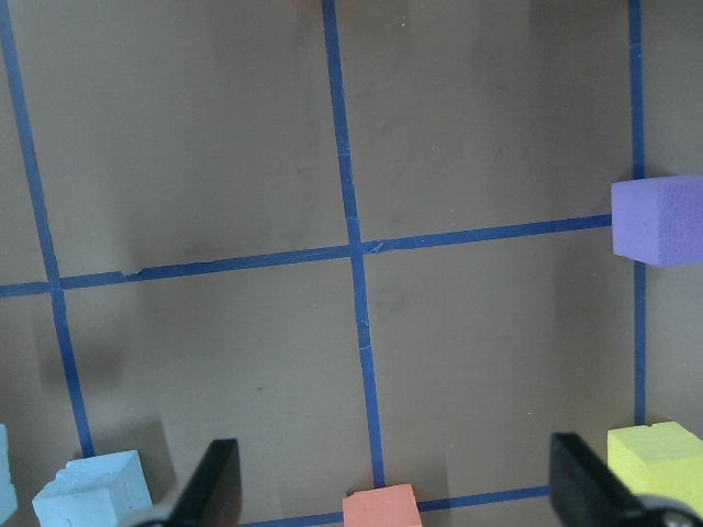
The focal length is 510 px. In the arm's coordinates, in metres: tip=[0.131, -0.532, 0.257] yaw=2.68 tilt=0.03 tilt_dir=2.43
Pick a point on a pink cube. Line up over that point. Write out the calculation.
Pink cube: at (391, 505)
Spot straight below the gripper: (361, 302)
Error right in the image ≈ 0.023 m
Error up in the image ≈ -0.170 m
Image right, in the arm's axes = (cos(yaw), sin(yaw)) = (cos(2.68), sin(2.68)) = (-0.895, 0.445)
Image up, in the arm's axes = (-sin(yaw), cos(yaw)) = (-0.445, -0.895)
Move = error right · image right + error up · image up = 0.023 · (-0.895, 0.445) + (-0.170) · (-0.445, -0.895) = (0.055, 0.162) m
Target = tip + move = (0.131, -0.532) + (0.055, 0.162) = (0.186, -0.370) m
Length of the move = √(0.055² + 0.162²) = 0.171 m
Lined up before the move (within 0.02 m)? 0.171 ≥ 0.02, so no
